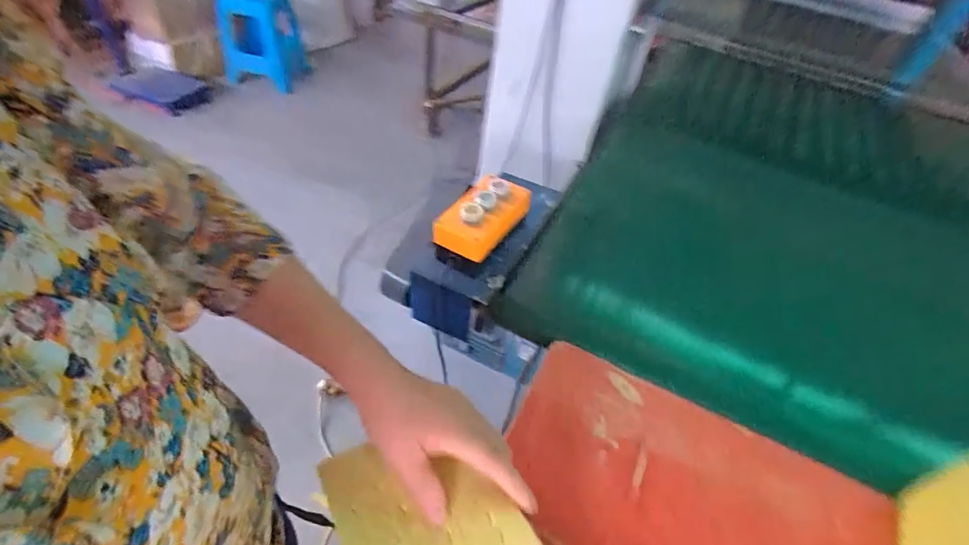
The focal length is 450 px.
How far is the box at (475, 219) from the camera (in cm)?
62.4
